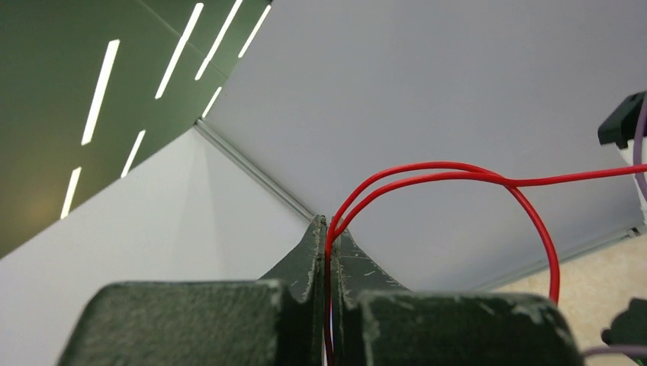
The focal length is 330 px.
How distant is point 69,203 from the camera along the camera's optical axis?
316.4 centimetres

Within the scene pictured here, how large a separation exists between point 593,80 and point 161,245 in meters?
0.975

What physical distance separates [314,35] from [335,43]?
0.051 metres

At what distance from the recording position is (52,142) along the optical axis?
2.307 metres

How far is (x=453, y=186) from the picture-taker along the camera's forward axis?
2.837 feet

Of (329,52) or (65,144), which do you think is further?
(65,144)

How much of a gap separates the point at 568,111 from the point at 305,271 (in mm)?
814

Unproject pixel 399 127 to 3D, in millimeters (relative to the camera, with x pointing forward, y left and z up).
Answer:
(823, -176, 138)

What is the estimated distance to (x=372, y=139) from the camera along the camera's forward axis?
2.829 feet

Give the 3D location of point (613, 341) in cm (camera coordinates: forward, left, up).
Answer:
(35.4, -30.9, -17.2)

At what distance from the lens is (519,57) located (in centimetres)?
66.2

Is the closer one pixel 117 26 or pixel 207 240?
pixel 207 240

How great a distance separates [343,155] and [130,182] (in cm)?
53.6

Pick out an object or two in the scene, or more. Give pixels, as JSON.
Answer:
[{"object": "red wire", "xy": [458, 171]}]

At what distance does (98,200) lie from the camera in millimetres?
715

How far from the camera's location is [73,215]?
67.0 cm

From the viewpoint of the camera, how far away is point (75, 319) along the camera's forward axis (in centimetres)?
58.0

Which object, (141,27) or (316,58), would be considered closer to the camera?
(316,58)
